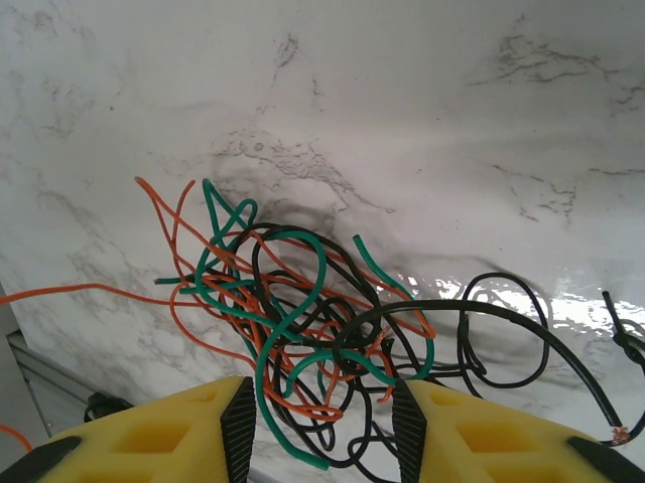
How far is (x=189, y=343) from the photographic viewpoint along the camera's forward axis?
28.3cm

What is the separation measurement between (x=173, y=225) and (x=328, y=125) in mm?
129

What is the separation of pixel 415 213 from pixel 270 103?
0.263 feet

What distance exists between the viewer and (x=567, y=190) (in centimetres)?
12.6

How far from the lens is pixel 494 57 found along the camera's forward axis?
0.12m

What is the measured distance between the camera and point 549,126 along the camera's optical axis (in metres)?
0.12

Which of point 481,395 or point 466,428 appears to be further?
point 481,395

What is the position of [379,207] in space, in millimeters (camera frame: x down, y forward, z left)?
(-15, 164, -23)

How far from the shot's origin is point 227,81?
0.603 ft

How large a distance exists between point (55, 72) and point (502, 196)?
0.922 ft

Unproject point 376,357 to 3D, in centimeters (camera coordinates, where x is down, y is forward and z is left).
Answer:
(5.3, 18.7, -2.5)

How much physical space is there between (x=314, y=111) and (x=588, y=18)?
0.311ft

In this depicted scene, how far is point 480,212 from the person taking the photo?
14.3cm

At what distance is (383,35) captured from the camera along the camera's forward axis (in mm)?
140

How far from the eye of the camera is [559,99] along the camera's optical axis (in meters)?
0.12

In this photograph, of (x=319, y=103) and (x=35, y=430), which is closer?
(x=319, y=103)

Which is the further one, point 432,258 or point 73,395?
point 73,395
